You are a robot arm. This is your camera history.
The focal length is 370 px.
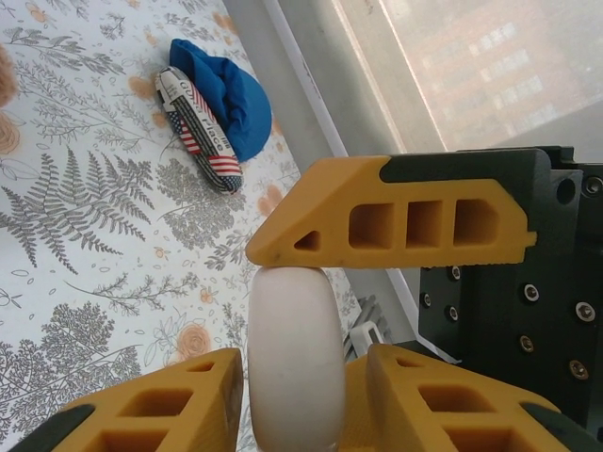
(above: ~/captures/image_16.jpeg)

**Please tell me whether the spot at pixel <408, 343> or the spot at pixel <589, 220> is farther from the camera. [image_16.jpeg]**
The spot at pixel <408, 343>

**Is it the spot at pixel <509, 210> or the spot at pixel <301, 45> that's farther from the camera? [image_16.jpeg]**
The spot at pixel <301, 45>

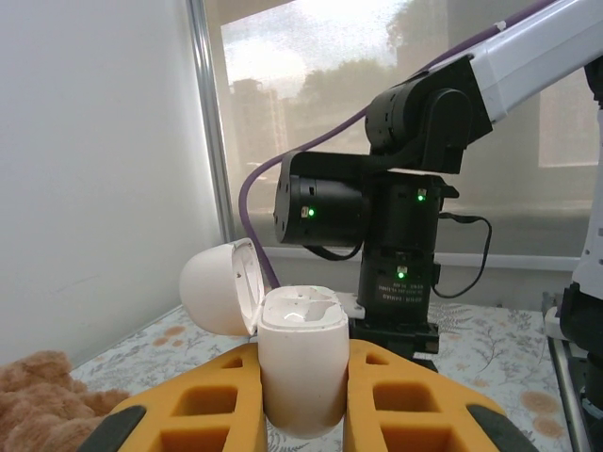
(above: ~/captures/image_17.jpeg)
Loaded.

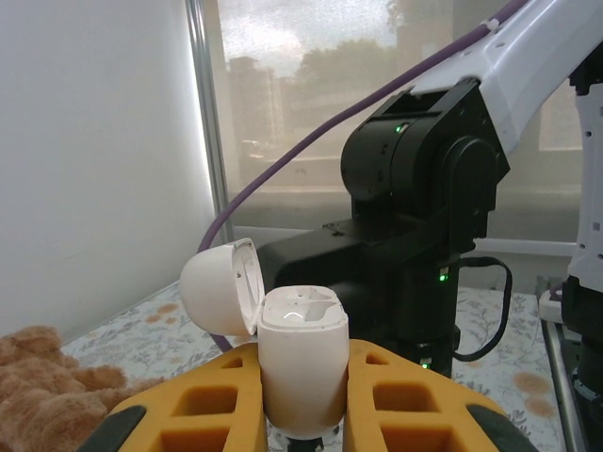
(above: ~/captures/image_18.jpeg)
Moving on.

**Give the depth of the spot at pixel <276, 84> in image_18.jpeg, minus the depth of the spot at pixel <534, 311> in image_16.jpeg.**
77.9 centimetres

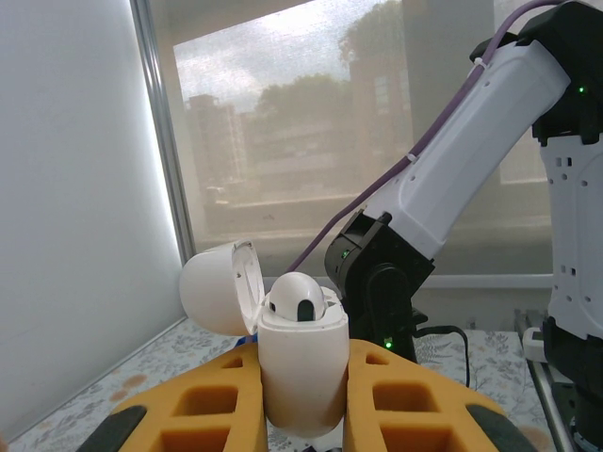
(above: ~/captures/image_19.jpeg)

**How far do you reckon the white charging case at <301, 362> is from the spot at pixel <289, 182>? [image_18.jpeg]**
89.0 centimetres

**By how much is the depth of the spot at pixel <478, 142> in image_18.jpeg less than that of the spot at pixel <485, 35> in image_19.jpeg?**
48.4 centimetres

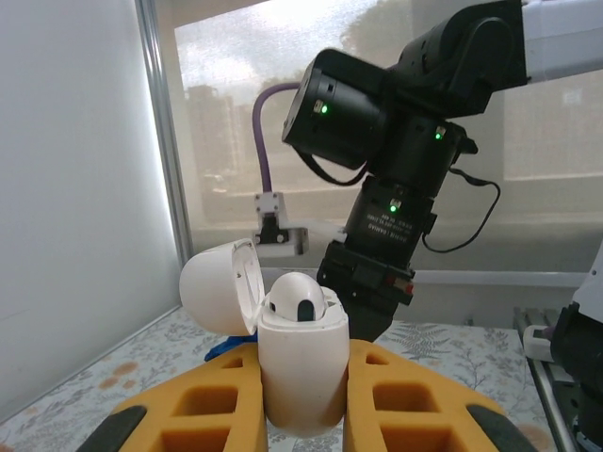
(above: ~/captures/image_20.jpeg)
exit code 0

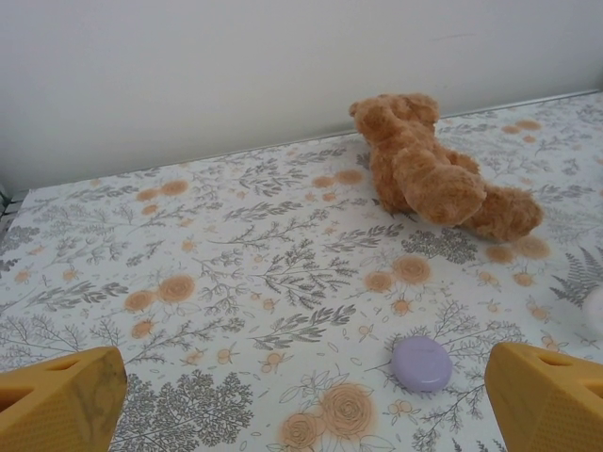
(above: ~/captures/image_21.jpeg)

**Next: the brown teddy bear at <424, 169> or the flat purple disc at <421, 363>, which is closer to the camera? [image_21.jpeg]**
The flat purple disc

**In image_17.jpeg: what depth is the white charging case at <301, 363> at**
7.4 centimetres

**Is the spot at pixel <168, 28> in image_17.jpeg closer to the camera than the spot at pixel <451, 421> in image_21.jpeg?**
Nope

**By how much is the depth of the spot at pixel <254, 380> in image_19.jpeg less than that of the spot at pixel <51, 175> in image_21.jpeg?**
56.0 centimetres

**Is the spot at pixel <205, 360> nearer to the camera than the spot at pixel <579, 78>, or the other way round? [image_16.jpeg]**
The spot at pixel <205, 360>

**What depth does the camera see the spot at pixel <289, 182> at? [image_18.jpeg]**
95.2 centimetres

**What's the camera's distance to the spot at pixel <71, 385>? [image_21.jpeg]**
7.5 centimetres

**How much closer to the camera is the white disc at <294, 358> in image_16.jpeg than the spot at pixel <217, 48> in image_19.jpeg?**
76.4 centimetres

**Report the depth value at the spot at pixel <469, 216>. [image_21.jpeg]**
36.3 centimetres

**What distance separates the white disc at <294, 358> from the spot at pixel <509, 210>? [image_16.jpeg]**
5.7 centimetres

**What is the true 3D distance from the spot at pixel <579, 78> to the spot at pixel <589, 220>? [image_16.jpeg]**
65.2 centimetres

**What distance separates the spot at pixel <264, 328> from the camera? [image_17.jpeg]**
7.8 centimetres

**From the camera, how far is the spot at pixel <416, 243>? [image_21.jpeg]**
44.4 centimetres

